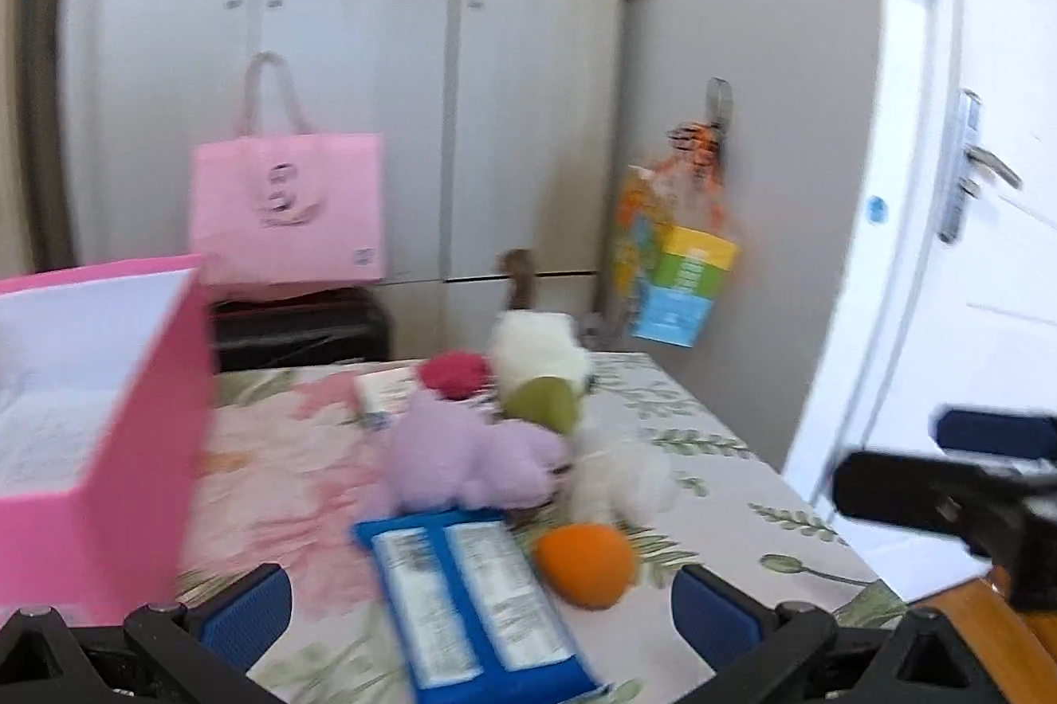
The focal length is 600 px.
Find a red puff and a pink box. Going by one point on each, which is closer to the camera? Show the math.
Red puff: at (453, 376), depth ≈ 41.2 cm
Pink box: at (14, 462), depth ≈ 33.1 cm
Comparison: 33.1 < 41.2
Closer: pink box
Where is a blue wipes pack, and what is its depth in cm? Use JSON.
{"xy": [489, 649], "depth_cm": 23.9}
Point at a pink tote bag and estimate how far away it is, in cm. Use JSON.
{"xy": [284, 214], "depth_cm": 86.9}
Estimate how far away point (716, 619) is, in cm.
10.7
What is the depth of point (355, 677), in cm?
23.9
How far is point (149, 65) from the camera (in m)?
0.750
